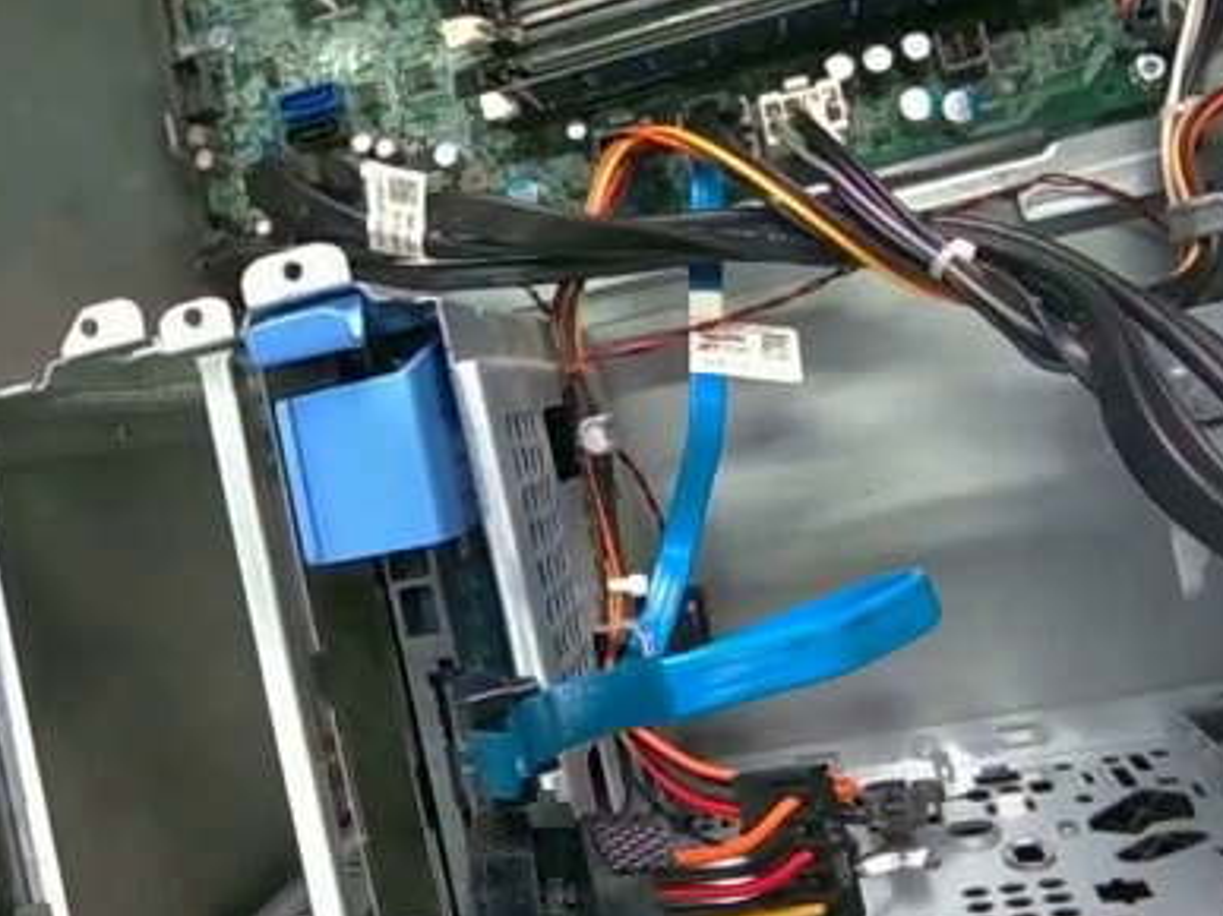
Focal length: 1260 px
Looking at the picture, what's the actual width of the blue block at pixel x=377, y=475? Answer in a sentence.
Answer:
I'd estimate 27 mm.
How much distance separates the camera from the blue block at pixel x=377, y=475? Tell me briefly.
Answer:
Somewhere near 191 mm.
